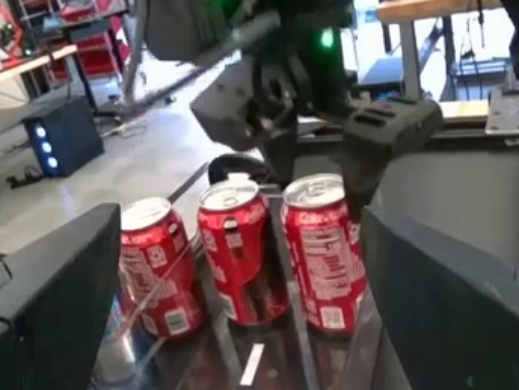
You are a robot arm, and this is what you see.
Query: From this photo, how wide is the red can at (233, 206)?
A. 11.2 cm
B. 2.9 cm
C. 5.7 cm
Result: C
Query: Check the length of the red can at (233, 206).
A. 6.8 cm
B. 13.1 cm
Result: B
Query: Can you tell how far the red can at (233, 206) is from the camera?
A. 18.8 cm
B. 41.1 cm
Result: B
